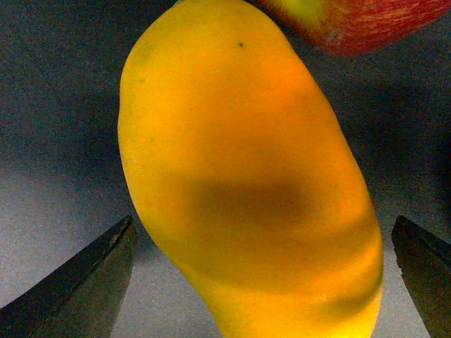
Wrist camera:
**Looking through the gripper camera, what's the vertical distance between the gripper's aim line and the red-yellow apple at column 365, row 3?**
65 mm up in the wrist view.

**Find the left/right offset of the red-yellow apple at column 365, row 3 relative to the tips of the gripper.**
Roughly 21 mm to the right for the red-yellow apple at column 365, row 3.

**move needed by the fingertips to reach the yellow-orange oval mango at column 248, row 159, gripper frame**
Looks like 4 mm to the left, 33 mm up and 14 mm back.

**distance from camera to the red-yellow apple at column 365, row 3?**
Close to 68 mm.

